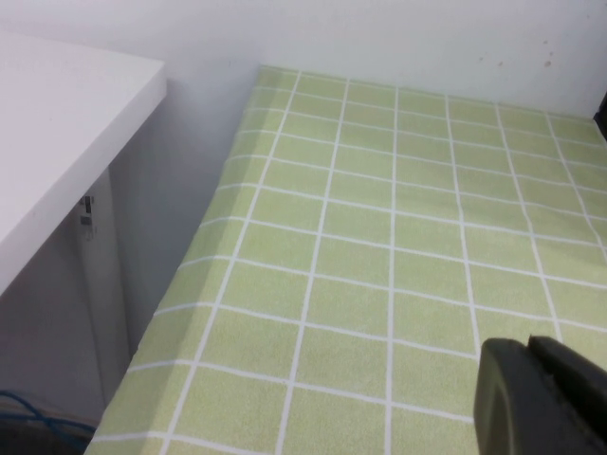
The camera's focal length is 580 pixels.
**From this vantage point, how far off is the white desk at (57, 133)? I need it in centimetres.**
Approximately 45.9 centimetres.

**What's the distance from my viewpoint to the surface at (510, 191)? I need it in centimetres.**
46.5 centimetres from the camera.

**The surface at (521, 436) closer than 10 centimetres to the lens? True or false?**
true

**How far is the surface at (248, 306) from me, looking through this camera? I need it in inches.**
13.0 inches or so.

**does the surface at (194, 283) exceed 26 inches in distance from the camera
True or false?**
false

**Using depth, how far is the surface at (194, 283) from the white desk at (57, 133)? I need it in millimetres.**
Around 206 millimetres.

